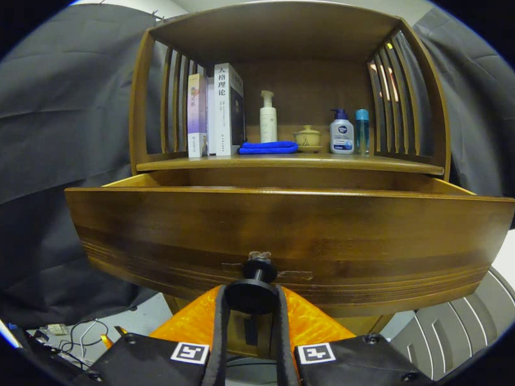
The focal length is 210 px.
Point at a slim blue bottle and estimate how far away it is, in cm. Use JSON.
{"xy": [362, 130], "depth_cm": 47.3}
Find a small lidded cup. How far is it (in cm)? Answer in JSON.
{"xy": [308, 138], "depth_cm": 50.5}
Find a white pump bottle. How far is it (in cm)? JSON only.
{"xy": [268, 119], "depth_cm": 49.9}
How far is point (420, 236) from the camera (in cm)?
13.2
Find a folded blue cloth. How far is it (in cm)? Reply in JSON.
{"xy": [268, 148], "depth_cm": 46.8}
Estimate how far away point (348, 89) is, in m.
0.506
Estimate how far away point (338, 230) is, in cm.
14.1
